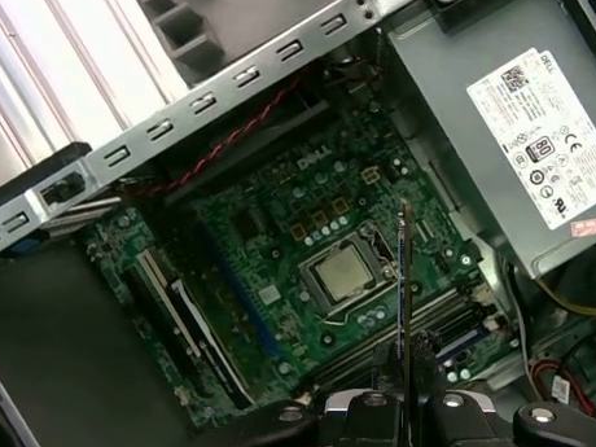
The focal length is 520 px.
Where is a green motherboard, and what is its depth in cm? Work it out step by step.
Pixel: (253, 281)
Edge pixels: (149, 345), (426, 175)
Size in the image = √((426 - 149)² + (345 - 175)²) = 325 px
Actual size ≈ 24.1 cm
Depth = focal length · actual size / size in the image = 520 · 24.1 / 325 = 38.6 cm
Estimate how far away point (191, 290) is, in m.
0.31
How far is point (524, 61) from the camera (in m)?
0.24
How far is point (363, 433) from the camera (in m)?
0.10
